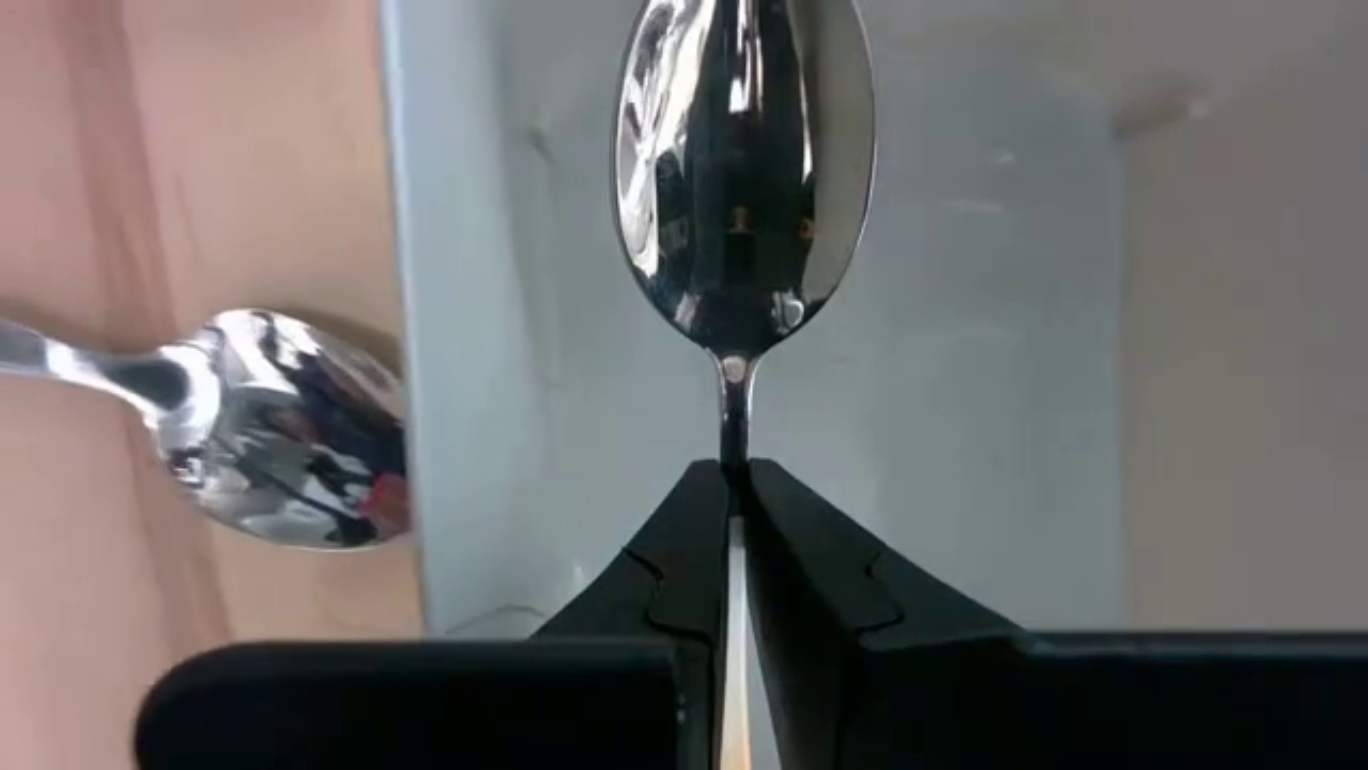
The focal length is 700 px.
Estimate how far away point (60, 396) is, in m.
0.134
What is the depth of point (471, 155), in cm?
13.8
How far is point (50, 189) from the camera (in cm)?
13.1
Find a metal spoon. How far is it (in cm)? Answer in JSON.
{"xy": [742, 131], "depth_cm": 9.2}
